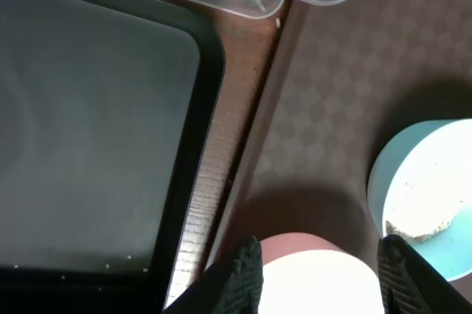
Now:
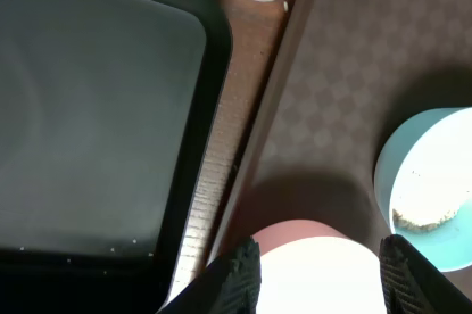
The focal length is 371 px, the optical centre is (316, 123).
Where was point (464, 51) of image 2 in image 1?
[454, 64]
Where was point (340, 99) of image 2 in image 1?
[333, 113]
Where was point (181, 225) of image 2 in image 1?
[176, 240]
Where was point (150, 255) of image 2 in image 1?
[145, 270]
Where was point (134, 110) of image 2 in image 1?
[129, 127]
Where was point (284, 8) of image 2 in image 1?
[276, 24]
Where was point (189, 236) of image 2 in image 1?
[184, 250]
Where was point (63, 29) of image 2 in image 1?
[58, 48]
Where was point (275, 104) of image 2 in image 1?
[269, 118]
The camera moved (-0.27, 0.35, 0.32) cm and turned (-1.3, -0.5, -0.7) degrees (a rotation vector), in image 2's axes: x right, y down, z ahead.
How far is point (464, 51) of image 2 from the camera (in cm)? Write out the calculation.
In image 1: (454, 64)
Lens distortion: small
Without the rotation = (454, 64) rotated by (1.3, 0.5, 0.7) degrees = (459, 57)
Shift in y = 57 - 51 = 6 px, too small to triangulate
Estimated depth: about 28.1 cm
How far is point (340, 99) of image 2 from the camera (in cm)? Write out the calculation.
In image 1: (333, 113)
Lens distortion: small
Without the rotation = (333, 113) rotated by (1.3, 0.5, 0.7) degrees = (336, 105)
Shift in y = 105 - 99 = 6 px, too small to triangulate
Estimated depth: about 25.5 cm
